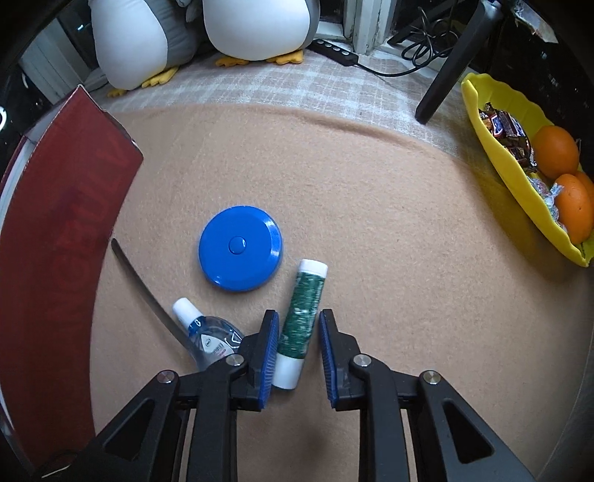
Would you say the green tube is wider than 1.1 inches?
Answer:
nope
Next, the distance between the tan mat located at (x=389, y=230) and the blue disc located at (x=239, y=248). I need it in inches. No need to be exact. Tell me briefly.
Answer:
That's roughly 4 inches.
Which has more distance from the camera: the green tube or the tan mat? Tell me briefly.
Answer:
The tan mat sits farther back.
